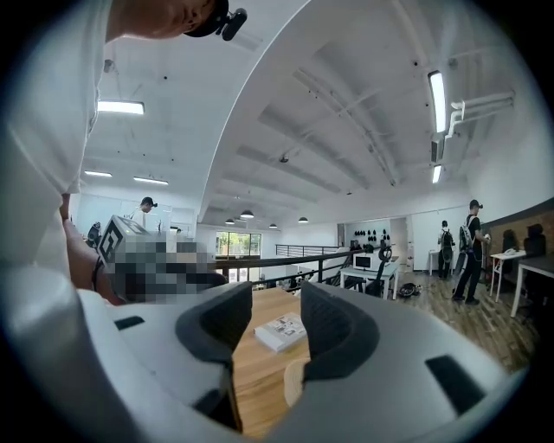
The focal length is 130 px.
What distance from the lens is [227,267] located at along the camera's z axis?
111.5 cm

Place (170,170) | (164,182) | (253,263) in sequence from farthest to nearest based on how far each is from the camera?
(170,170) → (164,182) → (253,263)

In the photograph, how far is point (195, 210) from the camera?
488.0 centimetres

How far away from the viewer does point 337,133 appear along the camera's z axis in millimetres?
2515

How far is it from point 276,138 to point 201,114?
1.792m

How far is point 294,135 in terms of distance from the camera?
2.683 meters

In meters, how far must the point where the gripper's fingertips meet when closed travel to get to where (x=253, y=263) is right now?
1.242

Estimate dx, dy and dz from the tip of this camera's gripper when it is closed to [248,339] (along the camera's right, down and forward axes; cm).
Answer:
(-11.6, 49.2, 35.6)

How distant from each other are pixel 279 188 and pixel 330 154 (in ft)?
8.341

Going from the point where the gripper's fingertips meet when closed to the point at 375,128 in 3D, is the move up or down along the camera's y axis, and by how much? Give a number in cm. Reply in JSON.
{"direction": "up", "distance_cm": 191.9}

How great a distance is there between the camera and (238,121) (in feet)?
2.899

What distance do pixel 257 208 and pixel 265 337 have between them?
6.630 metres

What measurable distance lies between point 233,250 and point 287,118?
19.414ft

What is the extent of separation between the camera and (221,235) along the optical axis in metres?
6.226

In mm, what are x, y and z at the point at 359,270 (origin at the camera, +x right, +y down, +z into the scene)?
(1341, 814, 1807)

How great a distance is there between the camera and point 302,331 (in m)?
0.491

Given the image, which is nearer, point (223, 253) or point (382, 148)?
point (382, 148)

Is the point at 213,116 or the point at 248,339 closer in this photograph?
the point at 248,339

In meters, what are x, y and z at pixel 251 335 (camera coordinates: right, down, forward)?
(-0.117, 0.552, 0.497)

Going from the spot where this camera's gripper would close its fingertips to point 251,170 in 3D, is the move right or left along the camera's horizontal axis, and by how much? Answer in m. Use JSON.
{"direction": "left", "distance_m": 0.843}

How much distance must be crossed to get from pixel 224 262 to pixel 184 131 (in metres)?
3.325

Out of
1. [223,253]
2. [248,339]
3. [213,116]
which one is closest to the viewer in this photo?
[248,339]

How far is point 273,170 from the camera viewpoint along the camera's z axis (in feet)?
14.161

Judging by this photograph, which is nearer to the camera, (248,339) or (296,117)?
(248,339)

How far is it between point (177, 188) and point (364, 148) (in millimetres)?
6625

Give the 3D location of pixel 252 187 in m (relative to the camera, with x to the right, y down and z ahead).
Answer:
(-0.986, -1.352, 5.307)

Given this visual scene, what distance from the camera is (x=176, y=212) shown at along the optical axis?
455.4 centimetres
